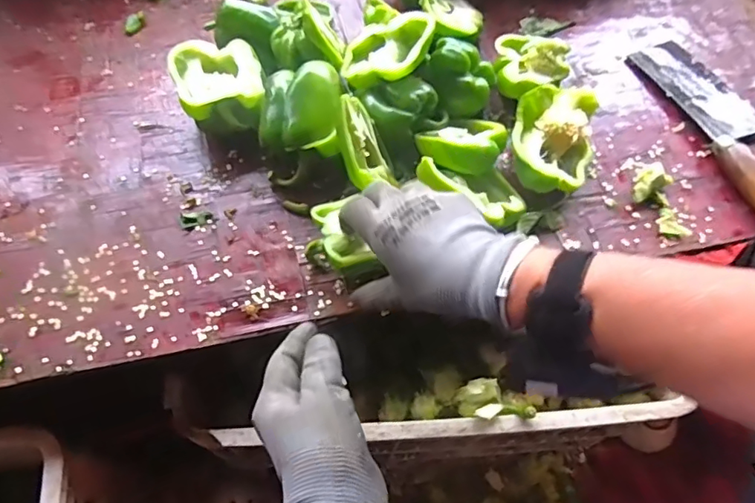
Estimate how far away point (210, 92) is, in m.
0.497
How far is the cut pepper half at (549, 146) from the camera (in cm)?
50.4
